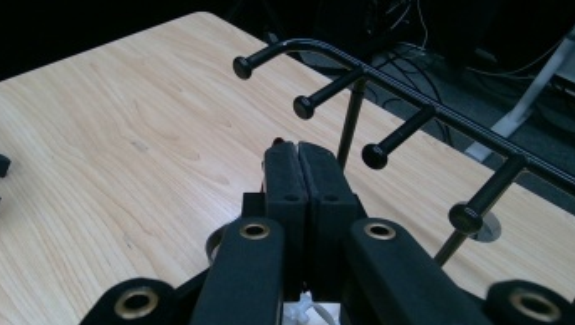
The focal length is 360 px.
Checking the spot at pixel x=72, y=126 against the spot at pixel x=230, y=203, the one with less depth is the spot at pixel x=230, y=203.
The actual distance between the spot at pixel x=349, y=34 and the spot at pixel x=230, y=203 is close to 150.2 centimeters.
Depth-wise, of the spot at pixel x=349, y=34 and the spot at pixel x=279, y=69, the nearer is the spot at pixel x=279, y=69.
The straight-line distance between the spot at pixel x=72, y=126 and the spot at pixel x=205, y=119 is 15.9 centimeters.
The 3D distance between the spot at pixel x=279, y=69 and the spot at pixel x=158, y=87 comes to 17.7 centimeters.
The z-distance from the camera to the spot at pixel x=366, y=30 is 171.7 centimeters.
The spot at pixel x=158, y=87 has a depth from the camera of 48.7 centimeters.
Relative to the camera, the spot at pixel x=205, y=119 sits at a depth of 45.0 centimeters.
